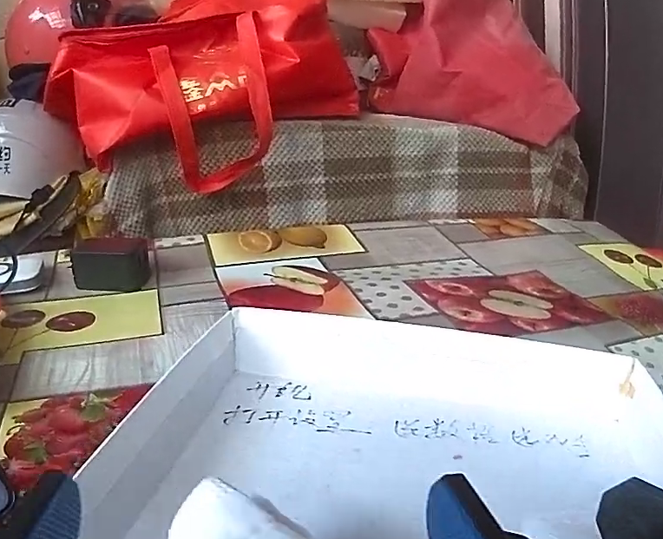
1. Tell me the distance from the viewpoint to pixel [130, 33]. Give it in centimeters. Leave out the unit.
62.7
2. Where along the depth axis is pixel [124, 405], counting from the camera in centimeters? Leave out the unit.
28.1
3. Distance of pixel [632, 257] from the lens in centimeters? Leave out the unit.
59.8
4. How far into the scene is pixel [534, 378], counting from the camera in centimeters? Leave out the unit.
28.4
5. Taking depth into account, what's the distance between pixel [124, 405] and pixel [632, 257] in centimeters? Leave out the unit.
59.9
